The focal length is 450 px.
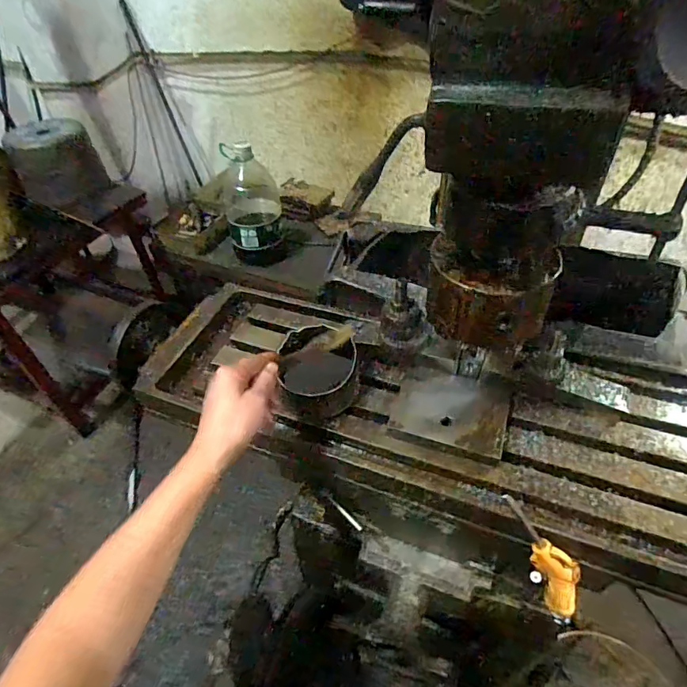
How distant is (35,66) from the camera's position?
2130 mm

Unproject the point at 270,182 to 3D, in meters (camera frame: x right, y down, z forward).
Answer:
(-0.230, -0.507, 1.421)

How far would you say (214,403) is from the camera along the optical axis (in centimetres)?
41.8

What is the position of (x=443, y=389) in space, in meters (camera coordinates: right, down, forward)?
(0.121, 0.055, 0.543)

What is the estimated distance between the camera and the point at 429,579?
58.5 centimetres

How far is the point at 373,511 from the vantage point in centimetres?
62.9

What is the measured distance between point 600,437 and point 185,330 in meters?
0.578

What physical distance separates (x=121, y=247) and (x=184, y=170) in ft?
2.001

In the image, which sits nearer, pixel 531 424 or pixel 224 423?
pixel 224 423

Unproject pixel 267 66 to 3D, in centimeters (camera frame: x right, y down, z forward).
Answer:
(-30.3, -110.1, 179.2)

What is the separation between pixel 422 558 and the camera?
1.965ft

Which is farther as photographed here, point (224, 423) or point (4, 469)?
point (4, 469)

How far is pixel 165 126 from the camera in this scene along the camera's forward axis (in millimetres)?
2016

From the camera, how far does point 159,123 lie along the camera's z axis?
199.6 centimetres

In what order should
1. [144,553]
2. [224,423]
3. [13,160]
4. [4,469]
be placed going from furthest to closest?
[4,469]
[13,160]
[224,423]
[144,553]

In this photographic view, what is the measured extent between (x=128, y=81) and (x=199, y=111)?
0.969ft

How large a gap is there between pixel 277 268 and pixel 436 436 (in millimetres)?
1155

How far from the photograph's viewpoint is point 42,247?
1.358m

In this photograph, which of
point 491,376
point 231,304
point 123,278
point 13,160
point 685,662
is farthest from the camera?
point 123,278

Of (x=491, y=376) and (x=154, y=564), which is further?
(x=491, y=376)

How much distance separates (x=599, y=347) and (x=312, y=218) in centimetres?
123.9

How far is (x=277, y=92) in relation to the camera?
5.997ft

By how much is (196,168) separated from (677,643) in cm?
236.0
